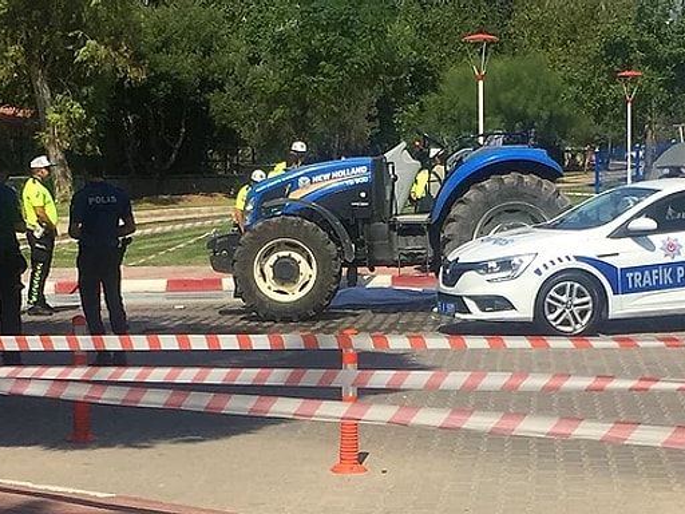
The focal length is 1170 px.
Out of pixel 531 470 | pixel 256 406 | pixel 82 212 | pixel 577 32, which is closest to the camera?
pixel 256 406

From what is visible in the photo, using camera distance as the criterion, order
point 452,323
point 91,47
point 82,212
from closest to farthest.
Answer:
1. point 82,212
2. point 452,323
3. point 91,47

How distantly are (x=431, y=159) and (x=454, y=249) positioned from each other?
160cm

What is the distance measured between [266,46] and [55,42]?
6.71m

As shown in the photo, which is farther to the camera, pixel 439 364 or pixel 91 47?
pixel 91 47

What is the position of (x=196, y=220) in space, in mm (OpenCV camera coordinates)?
(-4065, -1021, 32507)

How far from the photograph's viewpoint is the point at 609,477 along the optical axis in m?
6.42

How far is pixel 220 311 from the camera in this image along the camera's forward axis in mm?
14268

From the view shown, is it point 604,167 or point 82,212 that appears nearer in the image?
point 82,212

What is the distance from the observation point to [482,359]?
10.3m

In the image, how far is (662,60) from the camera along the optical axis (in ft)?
138

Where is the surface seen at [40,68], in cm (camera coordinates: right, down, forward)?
(-952, -593, 3703)

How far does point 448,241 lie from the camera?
41.5ft

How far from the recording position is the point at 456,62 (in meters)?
51.1

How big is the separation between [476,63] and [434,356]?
1438 inches

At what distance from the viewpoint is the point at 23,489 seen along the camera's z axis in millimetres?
6278

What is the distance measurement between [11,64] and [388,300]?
2443 cm

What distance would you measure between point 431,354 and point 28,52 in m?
28.8

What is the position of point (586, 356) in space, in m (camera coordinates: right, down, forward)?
(2.19, 0.89, 10.44)

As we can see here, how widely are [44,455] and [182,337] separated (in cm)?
113

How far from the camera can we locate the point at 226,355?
10526mm

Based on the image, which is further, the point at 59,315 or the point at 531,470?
the point at 59,315

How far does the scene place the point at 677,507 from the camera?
5818 millimetres
